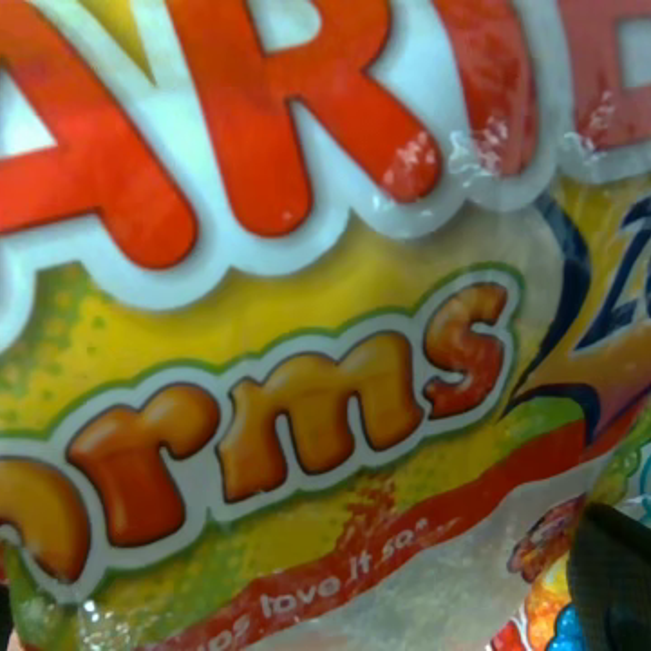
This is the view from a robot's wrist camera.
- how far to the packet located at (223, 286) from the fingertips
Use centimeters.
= 5.7
